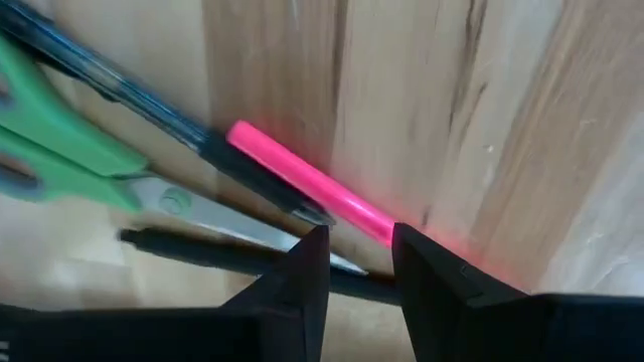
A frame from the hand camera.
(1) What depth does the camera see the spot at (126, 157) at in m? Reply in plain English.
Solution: The distance between the lens and the spot at (126, 157) is 0.121 m.
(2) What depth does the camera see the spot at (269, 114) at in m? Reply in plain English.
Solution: The distance between the lens and the spot at (269, 114) is 0.115 m.
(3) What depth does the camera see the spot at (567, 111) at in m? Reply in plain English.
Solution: The distance between the lens and the spot at (567, 111) is 0.101 m.
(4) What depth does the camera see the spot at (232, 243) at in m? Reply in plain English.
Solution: The distance between the lens and the spot at (232, 243) is 0.146 m.
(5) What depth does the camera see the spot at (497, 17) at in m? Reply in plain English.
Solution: The distance between the lens and the spot at (497, 17) is 0.092 m.
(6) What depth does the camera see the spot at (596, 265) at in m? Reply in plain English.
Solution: The distance between the lens and the spot at (596, 265) is 0.125 m.
